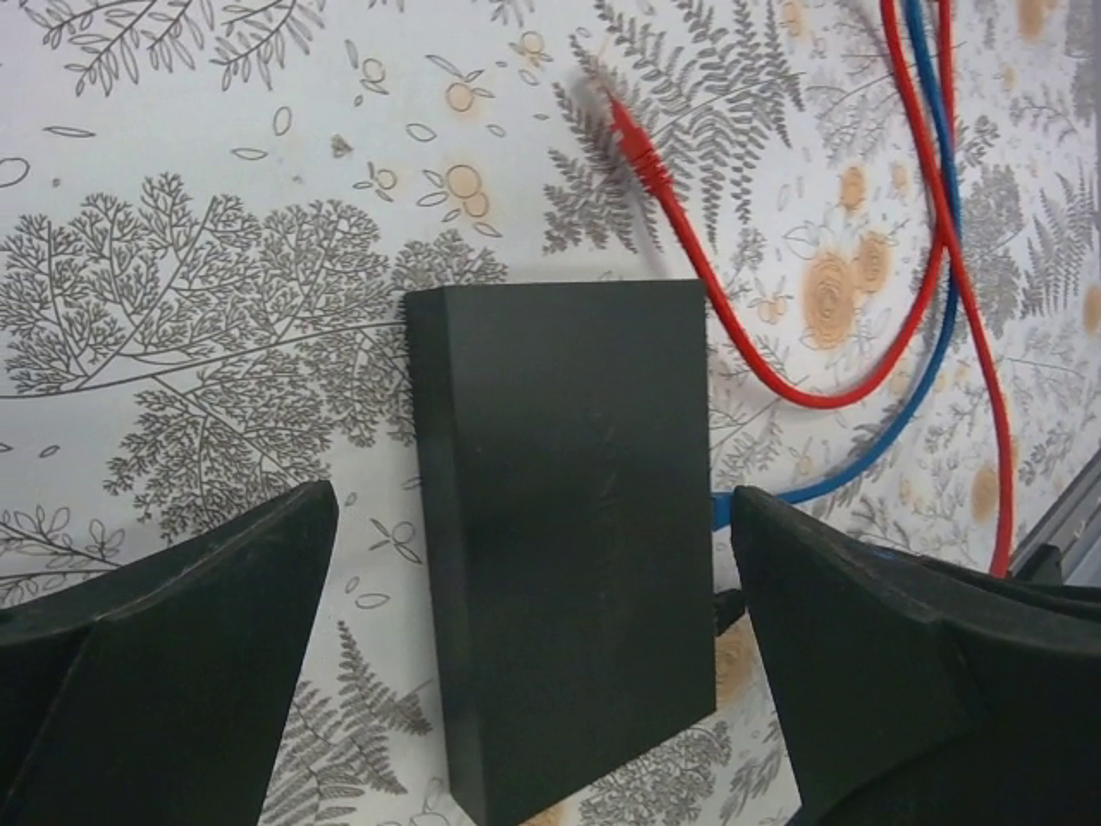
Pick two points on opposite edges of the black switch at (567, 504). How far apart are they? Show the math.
True size ≈ 15.6 cm
Edges: (553, 284), (585, 784)
Apparent size = √((585 - 553)² + (784 - 284)²) = 501 px
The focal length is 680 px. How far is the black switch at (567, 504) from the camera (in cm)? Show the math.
Distance = focal length × true size / apparent size = 680 × 15.6 / 501 = 21.2 cm
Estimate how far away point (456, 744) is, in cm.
20.0
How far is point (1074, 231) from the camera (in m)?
0.49
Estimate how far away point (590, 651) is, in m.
0.21
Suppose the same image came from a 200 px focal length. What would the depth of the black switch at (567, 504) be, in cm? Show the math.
Distance = focal length × true size / apparent size = 200 × 15.6 / 501 = 6.2 cm
